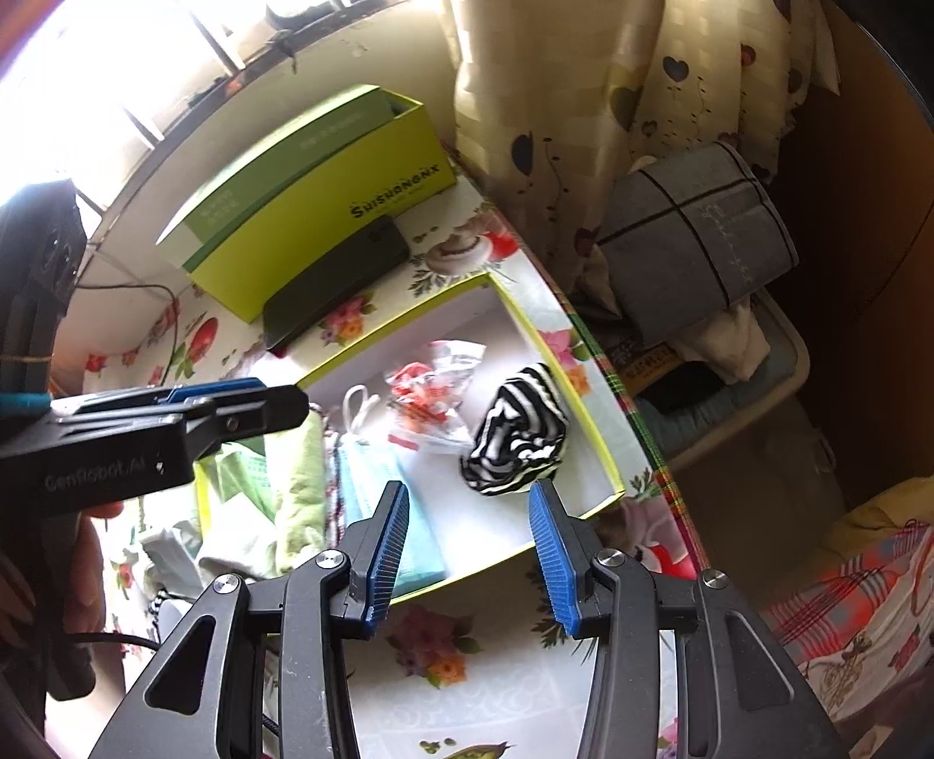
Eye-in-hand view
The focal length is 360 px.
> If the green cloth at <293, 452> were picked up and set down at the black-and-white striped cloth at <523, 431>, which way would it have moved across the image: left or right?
Right
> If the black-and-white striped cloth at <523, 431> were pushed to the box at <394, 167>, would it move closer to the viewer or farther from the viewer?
Farther
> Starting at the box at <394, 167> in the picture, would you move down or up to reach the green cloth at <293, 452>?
Down
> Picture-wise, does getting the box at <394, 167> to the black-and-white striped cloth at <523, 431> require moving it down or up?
Down
